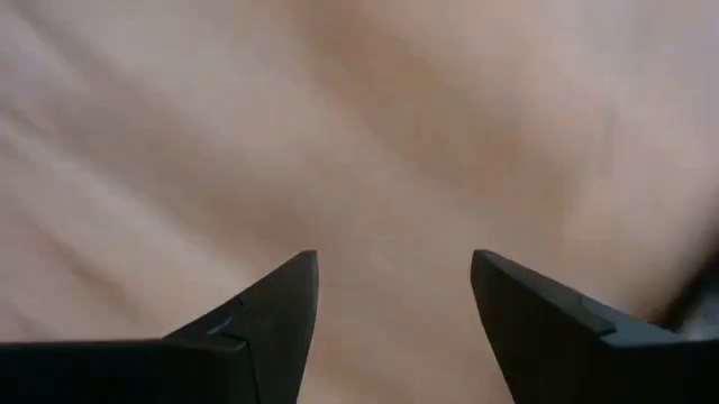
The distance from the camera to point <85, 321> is 21.2 cm.
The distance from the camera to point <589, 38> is 21.7 cm.
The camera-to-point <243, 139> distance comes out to 20.9 cm.
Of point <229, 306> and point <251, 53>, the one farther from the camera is point <251, 53>.
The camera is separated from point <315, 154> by 21.2 cm.
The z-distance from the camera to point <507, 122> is 21.8 cm.
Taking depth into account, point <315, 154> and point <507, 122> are 11.6 cm apart.
